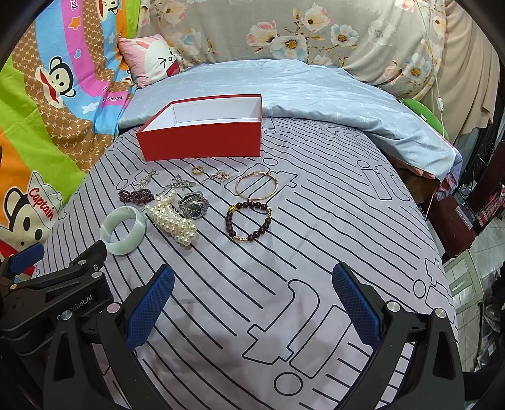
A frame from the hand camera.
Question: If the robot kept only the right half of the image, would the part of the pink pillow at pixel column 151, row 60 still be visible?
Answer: no

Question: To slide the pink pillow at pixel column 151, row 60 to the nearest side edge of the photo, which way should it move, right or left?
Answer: left

